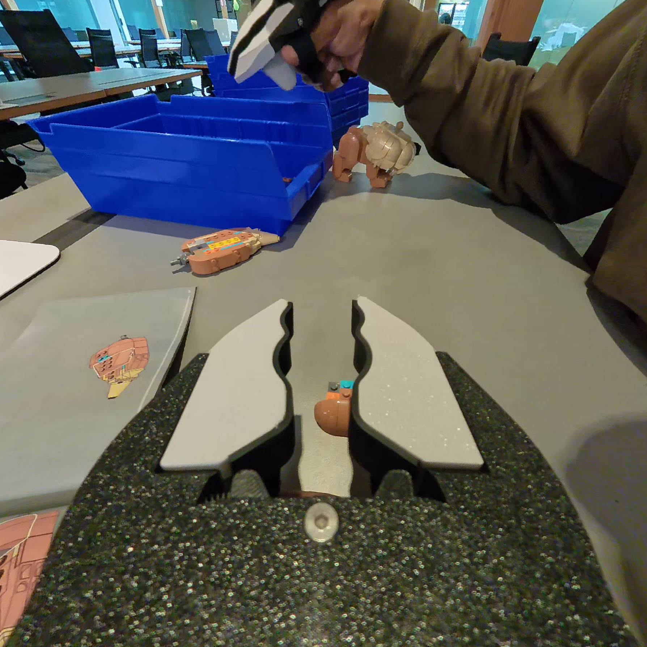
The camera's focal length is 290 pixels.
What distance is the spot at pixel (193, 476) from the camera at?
Approximately 2.4 in.
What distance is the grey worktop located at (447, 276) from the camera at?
Approximately 11.6 in.
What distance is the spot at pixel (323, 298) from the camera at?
Approximately 10.6 in.
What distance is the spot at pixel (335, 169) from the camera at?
Approximately 18.3 in.
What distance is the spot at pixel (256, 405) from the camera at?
Approximately 3.0 in.
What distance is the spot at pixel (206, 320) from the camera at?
Approximately 9.8 in.
